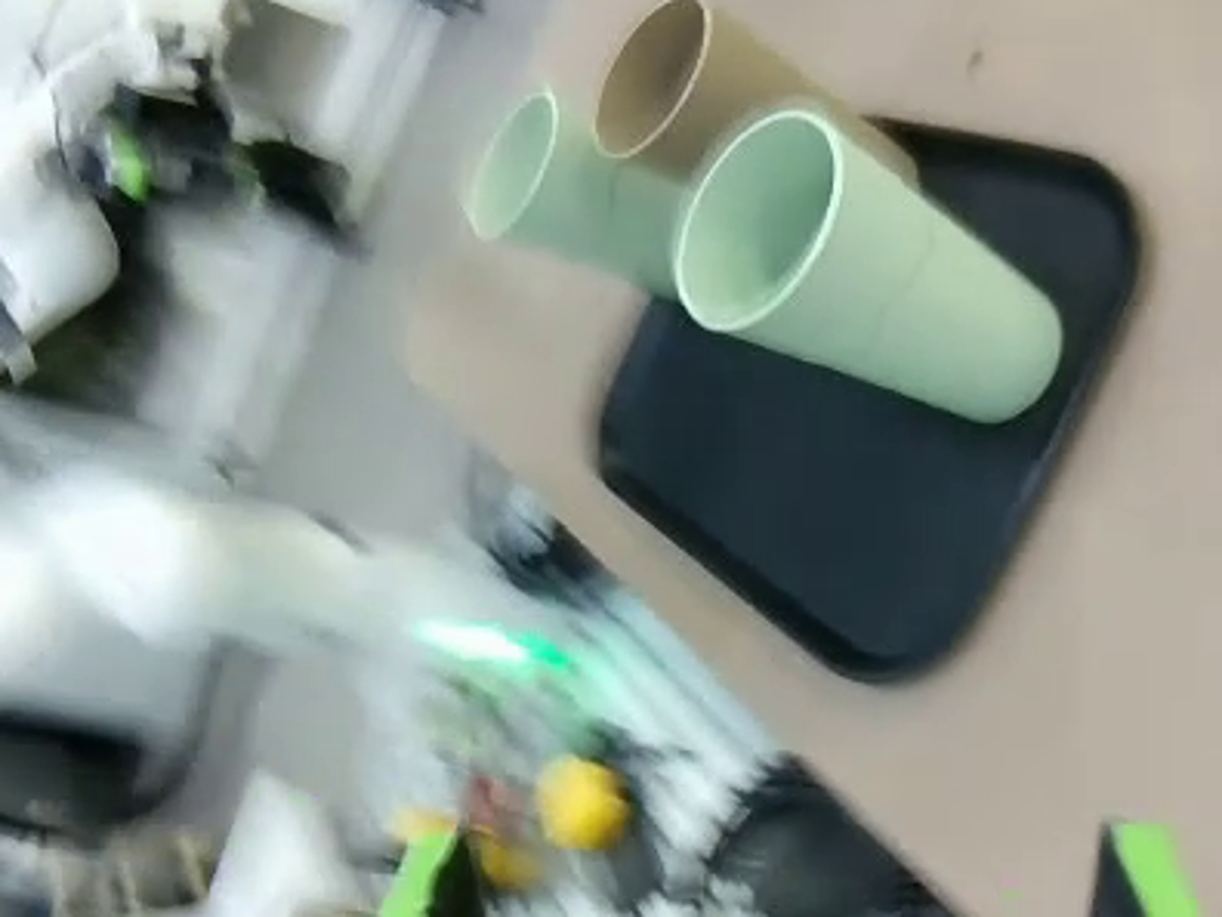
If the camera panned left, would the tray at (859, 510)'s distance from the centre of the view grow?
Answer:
yes
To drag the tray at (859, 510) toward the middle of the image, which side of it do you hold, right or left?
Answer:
left
